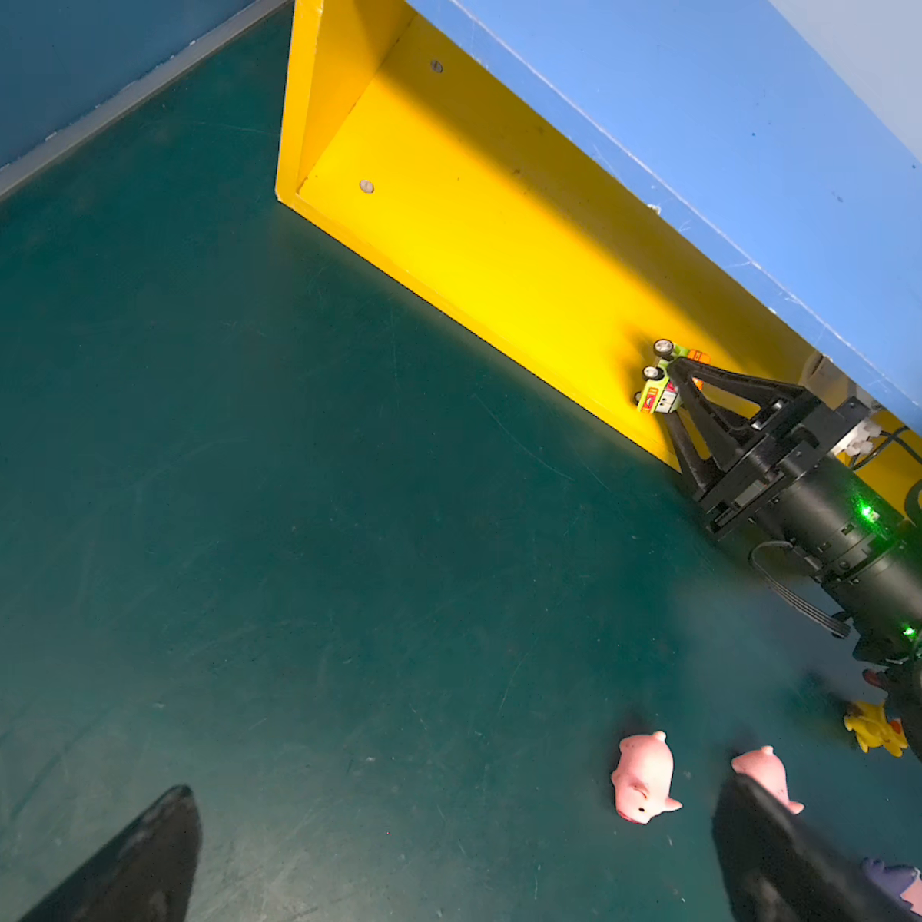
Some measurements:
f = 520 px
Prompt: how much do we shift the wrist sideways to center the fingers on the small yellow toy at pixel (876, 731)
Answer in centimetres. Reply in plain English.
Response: Compared with the fingertips, the small yellow toy at pixel (876, 731) sits off to the side by 31.5 cm right.

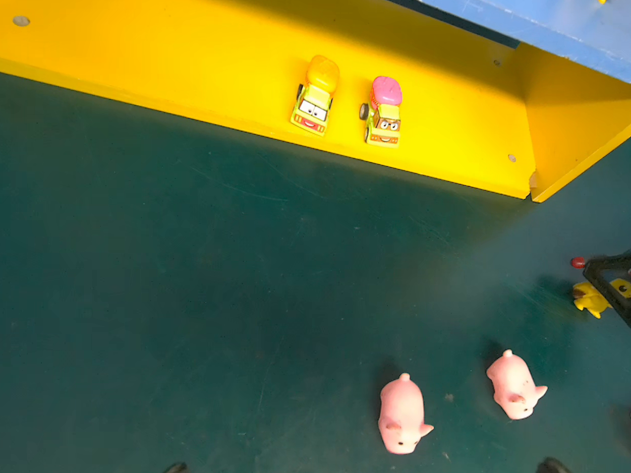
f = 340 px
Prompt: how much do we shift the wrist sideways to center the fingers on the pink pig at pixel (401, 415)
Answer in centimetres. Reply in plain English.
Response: Compared with the fingertips, the pink pig at pixel (401, 415) sits off to the side by 2.6 cm right.

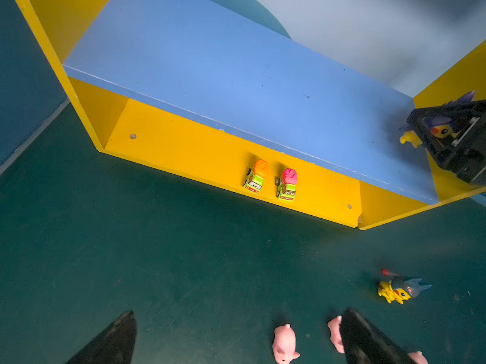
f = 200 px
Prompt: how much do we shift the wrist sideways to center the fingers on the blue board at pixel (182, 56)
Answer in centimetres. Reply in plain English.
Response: Compared with the fingertips, the blue board at pixel (182, 56) sits off to the side by 6.7 cm left.

